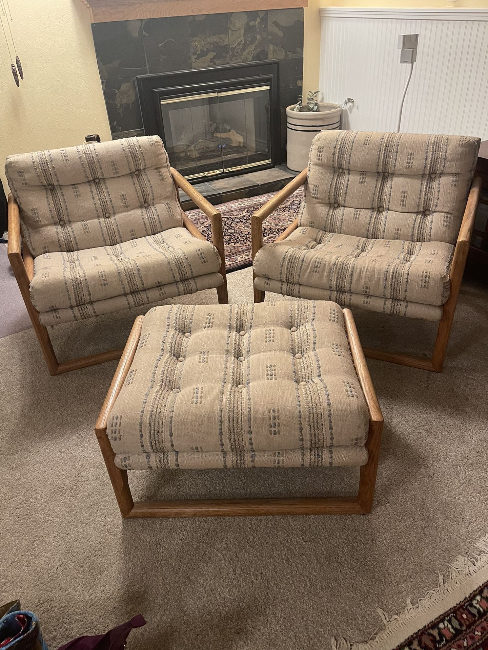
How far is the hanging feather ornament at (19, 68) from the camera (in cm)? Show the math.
Edges: (17, 56), (21, 79)
Actual size ≈ 14.9 cm
Apparent size = √((21 - 17)² + (79 - 56)²) = 23 px
Focal length ≈ 520 px
Depth = focal length · actual size / apparent size = 520 · 14.9 / 23 = 336.9 cm
